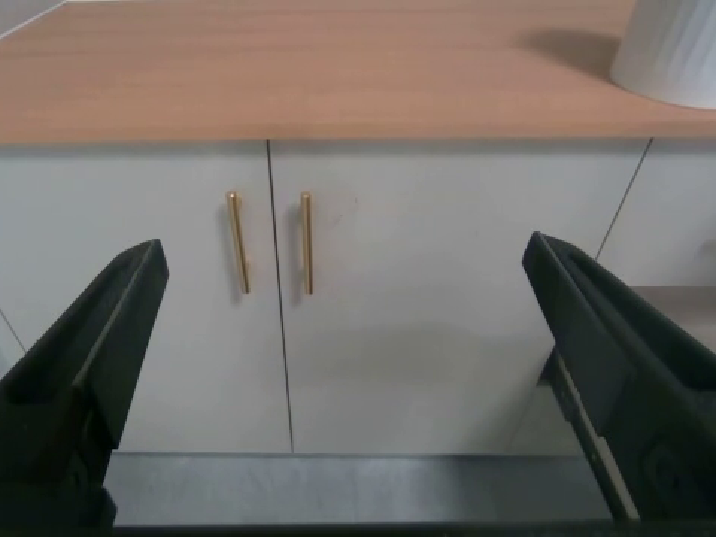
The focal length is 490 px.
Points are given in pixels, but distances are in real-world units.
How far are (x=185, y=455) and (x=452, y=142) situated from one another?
35.33 inches

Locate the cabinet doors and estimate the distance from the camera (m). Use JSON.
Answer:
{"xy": [282, 299], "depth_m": 0.656}

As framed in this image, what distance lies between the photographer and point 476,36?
0.75 meters

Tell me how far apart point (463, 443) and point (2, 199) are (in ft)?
2.82

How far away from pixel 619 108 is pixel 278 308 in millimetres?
462

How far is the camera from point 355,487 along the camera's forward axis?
3.381 ft

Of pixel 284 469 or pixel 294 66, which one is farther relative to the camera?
pixel 284 469

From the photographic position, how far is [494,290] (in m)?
0.67

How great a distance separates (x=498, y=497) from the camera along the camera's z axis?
104.0cm

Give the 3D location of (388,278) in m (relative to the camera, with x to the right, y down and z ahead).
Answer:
(0.038, 0.013, 0.643)

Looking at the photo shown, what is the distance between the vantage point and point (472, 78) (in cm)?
59.3

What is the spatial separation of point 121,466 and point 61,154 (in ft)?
2.60

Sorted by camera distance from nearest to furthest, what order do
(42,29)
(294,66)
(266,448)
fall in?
(294,66), (42,29), (266,448)

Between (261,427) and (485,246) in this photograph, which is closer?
(485,246)

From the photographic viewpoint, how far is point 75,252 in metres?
0.57

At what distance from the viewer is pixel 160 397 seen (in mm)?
794

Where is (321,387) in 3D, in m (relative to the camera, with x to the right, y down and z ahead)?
(-0.062, 0.196, 0.802)

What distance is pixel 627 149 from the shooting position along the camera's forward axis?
1.769 feet
